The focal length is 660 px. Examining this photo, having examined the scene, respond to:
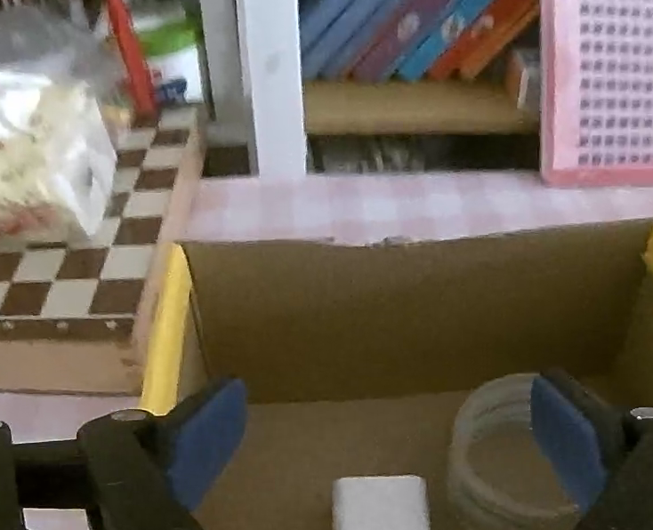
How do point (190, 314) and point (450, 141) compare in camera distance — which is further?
point (450, 141)

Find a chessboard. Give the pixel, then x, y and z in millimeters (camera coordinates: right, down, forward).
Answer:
(69, 268), at (-160, 4, 394)

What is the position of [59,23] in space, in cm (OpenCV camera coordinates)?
(-23.7, -20.4, 52.0)

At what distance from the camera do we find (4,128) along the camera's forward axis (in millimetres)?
383

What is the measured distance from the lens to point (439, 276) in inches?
12.28

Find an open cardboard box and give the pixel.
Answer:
(416, 312)

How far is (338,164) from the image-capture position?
0.616 meters

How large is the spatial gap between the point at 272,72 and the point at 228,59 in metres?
0.089

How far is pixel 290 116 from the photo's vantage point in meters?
0.528

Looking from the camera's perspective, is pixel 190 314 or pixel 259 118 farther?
pixel 259 118

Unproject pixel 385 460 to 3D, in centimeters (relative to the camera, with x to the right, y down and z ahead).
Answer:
(3.0, 10.4, 34.2)

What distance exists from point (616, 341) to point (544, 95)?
243 mm

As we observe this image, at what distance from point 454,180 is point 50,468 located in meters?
0.485

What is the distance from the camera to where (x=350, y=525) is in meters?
0.283

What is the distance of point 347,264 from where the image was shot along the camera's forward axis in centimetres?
30.7

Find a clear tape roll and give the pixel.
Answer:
(492,463)

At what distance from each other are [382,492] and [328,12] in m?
0.418

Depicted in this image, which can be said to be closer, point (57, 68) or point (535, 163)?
point (57, 68)

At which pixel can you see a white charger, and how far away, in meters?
(381, 517), 0.284 meters

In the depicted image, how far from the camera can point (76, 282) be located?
0.385m

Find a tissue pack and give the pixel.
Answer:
(7, 161)

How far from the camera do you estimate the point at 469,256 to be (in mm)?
305
